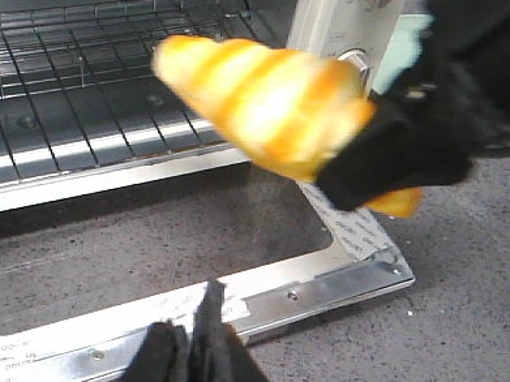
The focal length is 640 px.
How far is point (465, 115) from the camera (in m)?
0.242
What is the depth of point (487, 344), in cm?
41.1
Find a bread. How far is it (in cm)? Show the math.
Pixel: (291, 106)
Opposite edges: (220, 132), (292, 49)
Apparent size = √((292 - 220)² + (132 - 49)²) = 110 px
True size ≈ 5.5 cm
Depth = focal length · true size / apparent size = 640 · 5.5 / 110 = 32.0 cm
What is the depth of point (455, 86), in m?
0.242
